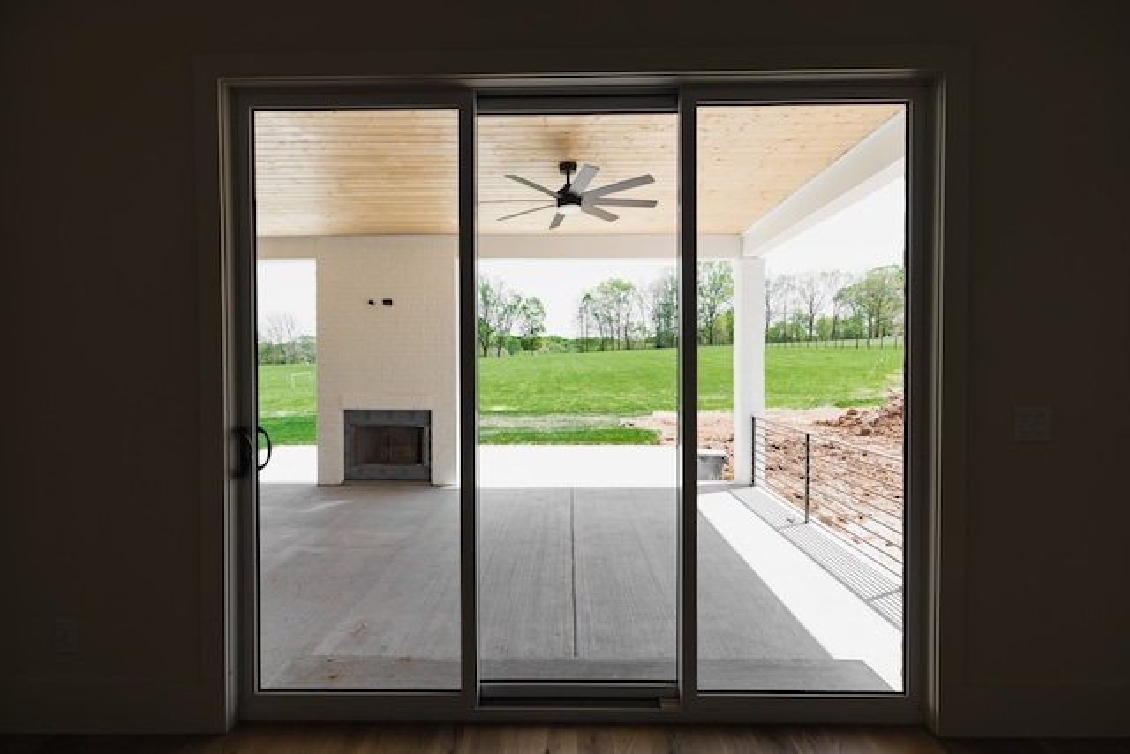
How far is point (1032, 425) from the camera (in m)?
2.012
